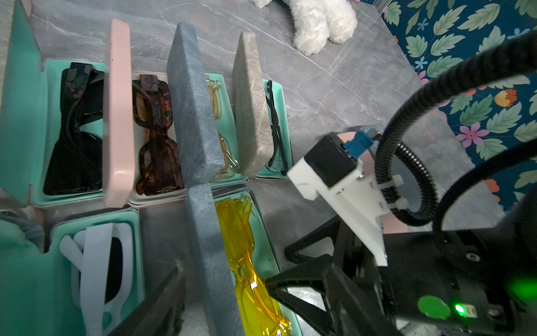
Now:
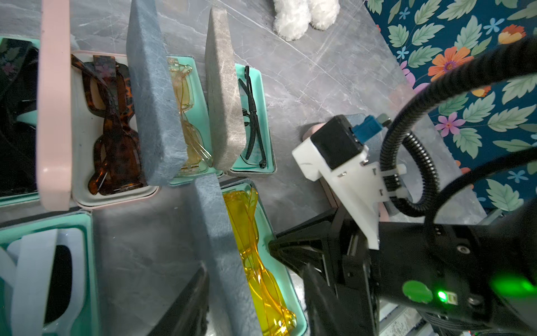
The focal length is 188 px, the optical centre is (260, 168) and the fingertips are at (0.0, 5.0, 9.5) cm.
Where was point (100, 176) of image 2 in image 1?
[145, 179]
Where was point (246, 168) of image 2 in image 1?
[269, 175]
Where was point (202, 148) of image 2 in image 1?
[230, 156]
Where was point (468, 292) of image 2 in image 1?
[486, 302]
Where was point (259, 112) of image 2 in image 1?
[281, 123]
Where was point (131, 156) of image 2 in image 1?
[171, 162]
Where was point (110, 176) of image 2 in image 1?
[154, 179]
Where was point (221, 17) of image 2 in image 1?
[250, 39]
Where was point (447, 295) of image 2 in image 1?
[465, 308]
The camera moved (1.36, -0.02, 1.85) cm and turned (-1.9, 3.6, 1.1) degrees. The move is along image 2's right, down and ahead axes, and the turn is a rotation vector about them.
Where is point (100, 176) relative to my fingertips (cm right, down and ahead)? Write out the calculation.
Match in image 1: (145, 179)
Lens distortion: small
Corrected for the turn = (145, 179) rotated by (1.9, -3.6, -1.1) degrees = (128, 175)
Shift in x = 128 - 100 = 28 px
Pixels from centre = 128 - 260 = -132 px
Depth = (focal length * move right - pixels from centre * move ahead) / shift = (188 * 1.36 - (-132) * 1.85) / 28 = (255.68 - (-244.2)) / 28 = 499.88 / 28 = 17.9 cm
Right of the camera = (x - centre x) * depth / focal length = (100 - 260) * 17.9 / 188 = -15.2 cm
Down from the camera = (y - centre y) * depth / focal length = (176 - 168) * 17.9 / 188 = 0.8 cm
Offset = (right, down, depth) - fingertips = (-15.2, 0.8, 17.9) - (0.0, 5.0, 9.5) = (-15.2, -4.2, 8.4) cm
If I closed now, would that point be between the fingertips? no
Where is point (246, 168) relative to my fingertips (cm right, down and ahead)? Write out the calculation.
Match in image 1: (269, 175)
Lens distortion: small
Corrected for the turn = (269, 175) rotated by (1.9, -3.6, -1.1) degrees = (257, 169)
Shift in x = 257 - 246 = 11 px
Pixels from centre = 257 - 260 = -3 px
Depth = (focal length * move right - pixels from centre * move ahead) / shift = (188 * 1.36 - (-3) * 1.85) / 11 = (255.68 - (-5.55)) / 11 = 261.23 / 11 = 23.7 cm
Right of the camera = (x - centre x) * depth / focal length = (246 - 260) * 23.7 / 188 = -1.8 cm
Down from the camera = (y - centre y) * depth / focal length = (168 - 168) * 23.7 / 188 = 0.0 cm
Offset = (right, down, depth) - fingertips = (-1.8, 0.0, 23.7) - (0.0, 5.0, 9.5) = (-1.8, -5.0, 14.2) cm
If I closed now, would that point be between the fingertips? no
